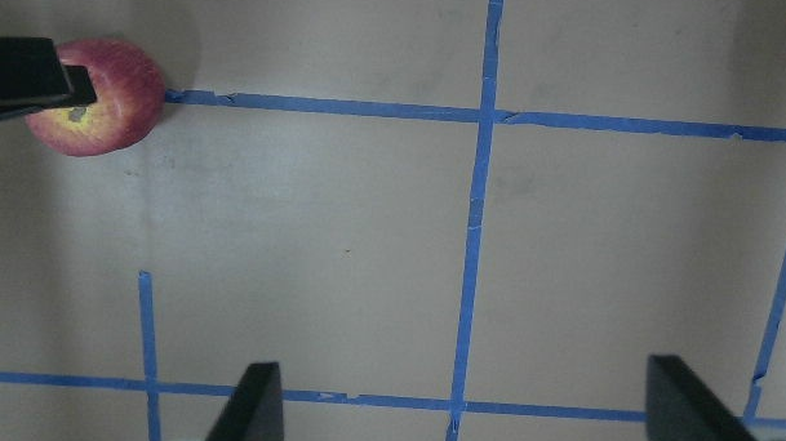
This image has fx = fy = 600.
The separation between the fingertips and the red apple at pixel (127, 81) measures 300 mm.
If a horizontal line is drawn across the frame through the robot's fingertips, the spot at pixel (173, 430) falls below it.
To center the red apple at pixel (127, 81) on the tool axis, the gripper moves 190 mm left and 80 mm up.
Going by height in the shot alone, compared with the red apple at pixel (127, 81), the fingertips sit lower.
